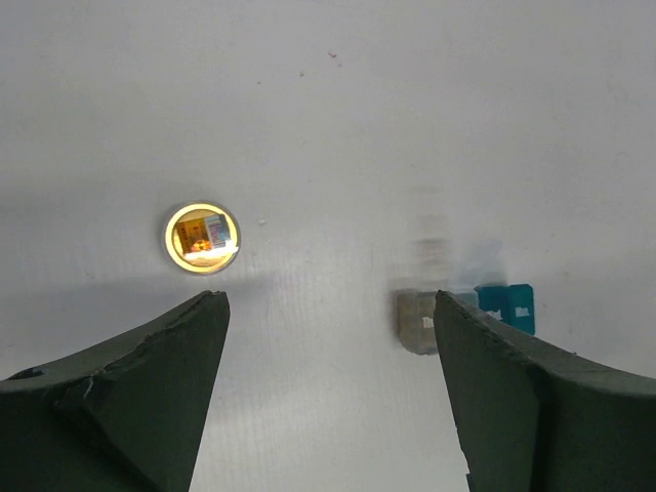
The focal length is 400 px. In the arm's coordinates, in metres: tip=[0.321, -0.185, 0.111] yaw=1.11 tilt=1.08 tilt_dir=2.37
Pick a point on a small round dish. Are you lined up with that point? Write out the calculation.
Small round dish: pixel (201, 235)
Going straight down, the gripper lands at: (253, 298)
Error right in the picture ≈ -0.033 m
Error up in the picture ≈ 0.032 m
Picture right, in the arm's axes = (cos(yaw), sin(yaw)) = (cos(1.11), sin(1.11)) = (0.445, 0.896)
Picture up, in the arm's axes = (-sin(yaw), cos(yaw)) = (-0.896, 0.445)
Move = error right * picture right + error up * picture up = -0.033 * (0.445, 0.896) + 0.032 * (-0.896, 0.445) = (-0.043, -0.015) m
New position = tip + move = (0.321, -0.185) + (-0.043, -0.015) = (0.278, -0.200) m
Distance to move = sqrt((-0.043)^2 + (-0.015)^2) = 0.046 m
Lined up (within 0.02 m)? 0.046 >= 0.02, so no
